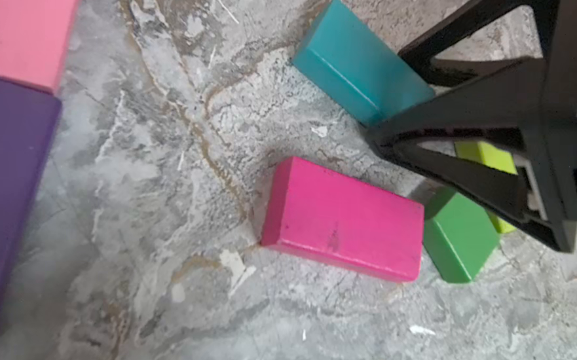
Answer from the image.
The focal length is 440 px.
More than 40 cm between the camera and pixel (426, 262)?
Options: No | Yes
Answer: No
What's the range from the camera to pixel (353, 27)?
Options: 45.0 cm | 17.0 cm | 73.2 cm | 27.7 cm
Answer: 17.0 cm
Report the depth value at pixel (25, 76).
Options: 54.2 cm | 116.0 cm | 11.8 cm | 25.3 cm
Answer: 11.8 cm
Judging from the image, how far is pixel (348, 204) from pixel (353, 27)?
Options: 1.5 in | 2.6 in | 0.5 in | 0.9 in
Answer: 2.6 in
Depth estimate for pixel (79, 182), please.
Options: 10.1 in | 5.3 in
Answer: 5.3 in
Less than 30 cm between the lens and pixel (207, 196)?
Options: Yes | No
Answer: Yes
